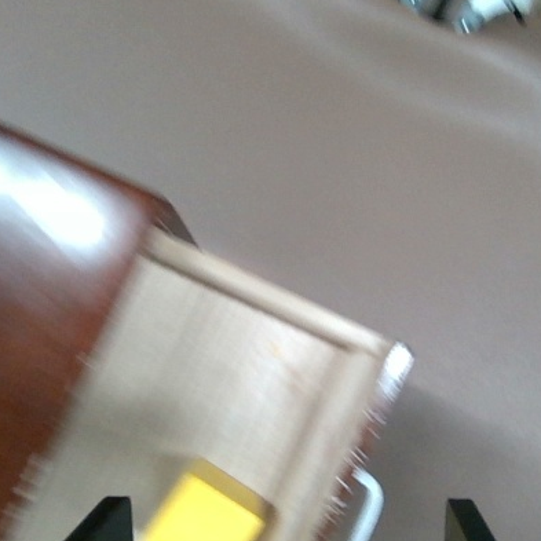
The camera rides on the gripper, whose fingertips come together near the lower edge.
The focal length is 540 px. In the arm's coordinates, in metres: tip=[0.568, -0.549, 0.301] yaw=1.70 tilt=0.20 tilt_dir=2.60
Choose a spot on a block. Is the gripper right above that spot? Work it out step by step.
Block: pixel (203, 529)
Where the gripper would land: (273, 439)
Gap right in the picture ≈ -0.041 m
Gap up in the picture ≈ -0.044 m
Picture right, in the arm's axes = (cos(yaw), sin(yaw)) = (cos(1.70), sin(1.70)) = (-0.129, 0.992)
Picture up, in the arm's axes = (-sin(yaw), cos(yaw)) = (-0.992, -0.129)
Move = gap right × picture right + gap up × picture up = -0.041 × (-0.129, 0.992) + (-0.044) × (-0.992, -0.129) = (0.049, -0.035) m
Target = tip + move = (0.568, -0.549) + (0.049, -0.035) = (0.617, -0.584) m
Length of the move = √(0.049² + (-0.035)²) = 0.060 m
Lined up (within 0.02 m)? 0.060 ≥ 0.02, so no
